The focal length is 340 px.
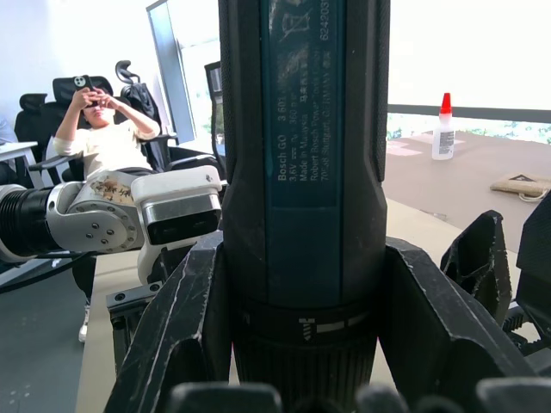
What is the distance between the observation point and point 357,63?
6.1cm

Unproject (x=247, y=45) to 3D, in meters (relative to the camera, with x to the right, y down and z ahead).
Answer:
(-0.005, -0.029, 0.062)

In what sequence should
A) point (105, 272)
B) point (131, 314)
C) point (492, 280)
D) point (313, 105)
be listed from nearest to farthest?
point (313, 105) → point (492, 280) → point (131, 314) → point (105, 272)

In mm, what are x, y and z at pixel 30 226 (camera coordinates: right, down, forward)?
(-195, 19, 265)

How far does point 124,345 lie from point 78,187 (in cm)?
16.2

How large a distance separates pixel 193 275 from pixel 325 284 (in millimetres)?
26

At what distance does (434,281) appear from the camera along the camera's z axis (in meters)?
0.064

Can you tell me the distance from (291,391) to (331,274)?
31 mm

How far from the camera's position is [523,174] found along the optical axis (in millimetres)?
511

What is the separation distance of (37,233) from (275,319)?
0.897 feet

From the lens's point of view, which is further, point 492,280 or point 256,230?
point 492,280

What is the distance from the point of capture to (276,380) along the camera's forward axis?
0.249 feet

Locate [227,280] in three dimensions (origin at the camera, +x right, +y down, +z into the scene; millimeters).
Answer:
(-11, 17, 76)

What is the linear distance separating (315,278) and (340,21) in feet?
0.157

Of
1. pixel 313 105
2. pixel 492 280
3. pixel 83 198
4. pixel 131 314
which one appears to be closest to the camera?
pixel 313 105

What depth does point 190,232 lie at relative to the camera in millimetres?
181

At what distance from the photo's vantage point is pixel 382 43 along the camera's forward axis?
65 mm

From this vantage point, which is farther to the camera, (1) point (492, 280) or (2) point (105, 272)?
(2) point (105, 272)

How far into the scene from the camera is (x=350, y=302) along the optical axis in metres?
0.071

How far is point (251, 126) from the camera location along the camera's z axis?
0.064 meters

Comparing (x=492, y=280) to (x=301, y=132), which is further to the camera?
(x=492, y=280)

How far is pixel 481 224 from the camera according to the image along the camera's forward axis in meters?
0.118
